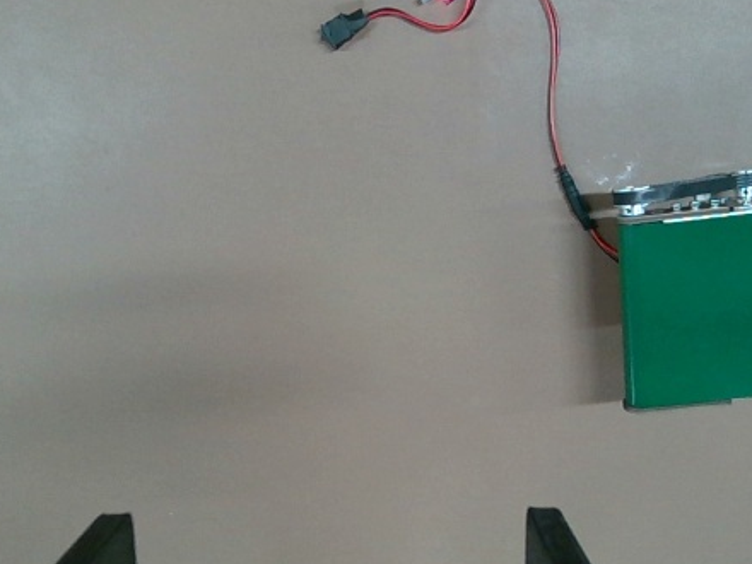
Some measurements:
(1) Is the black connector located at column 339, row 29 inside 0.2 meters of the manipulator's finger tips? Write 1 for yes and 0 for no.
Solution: 0
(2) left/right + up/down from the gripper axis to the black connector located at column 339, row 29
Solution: left by 0.020 meters and up by 0.225 meters
